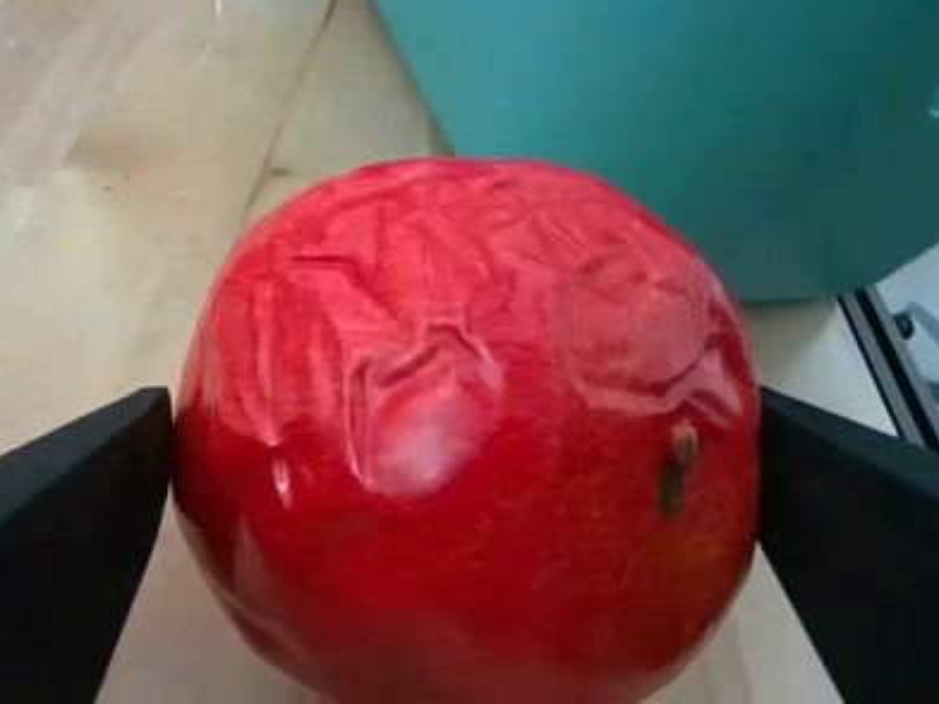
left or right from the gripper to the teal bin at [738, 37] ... right
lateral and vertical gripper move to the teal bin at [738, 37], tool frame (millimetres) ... right 53; up 49
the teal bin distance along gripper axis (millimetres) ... 49
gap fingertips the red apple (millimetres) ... 34
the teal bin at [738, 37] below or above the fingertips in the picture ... above
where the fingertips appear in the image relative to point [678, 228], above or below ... below
